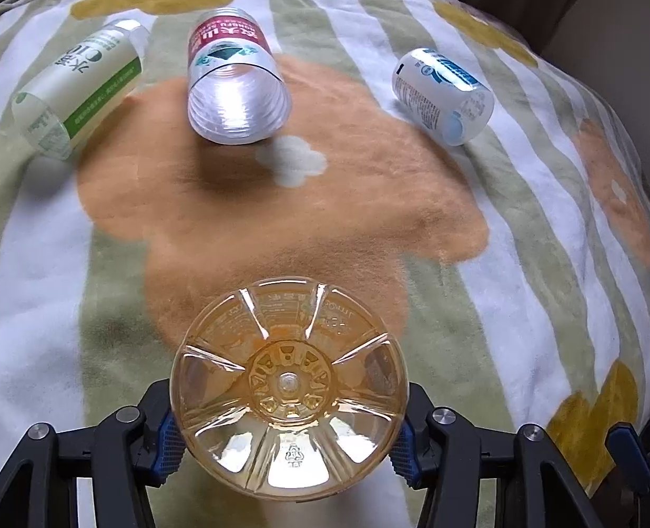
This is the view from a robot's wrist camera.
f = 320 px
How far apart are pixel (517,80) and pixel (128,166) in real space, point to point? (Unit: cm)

51.1

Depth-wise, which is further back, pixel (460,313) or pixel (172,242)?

pixel (460,313)

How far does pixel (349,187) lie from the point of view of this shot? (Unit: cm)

19.6

